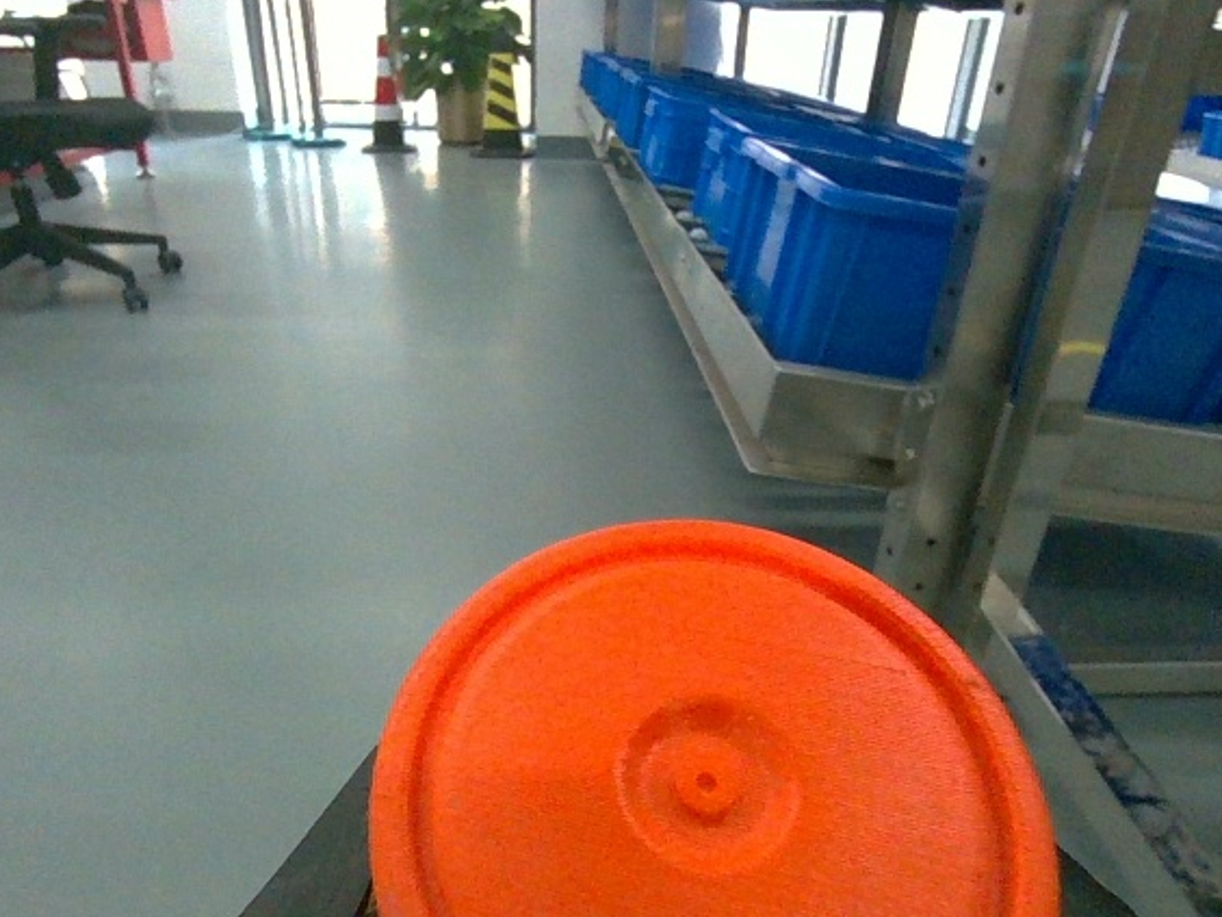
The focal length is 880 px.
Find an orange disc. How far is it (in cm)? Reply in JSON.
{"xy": [698, 790], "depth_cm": 6.4}
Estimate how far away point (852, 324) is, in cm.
80.3
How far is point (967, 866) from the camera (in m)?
0.06
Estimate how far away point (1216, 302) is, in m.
0.81
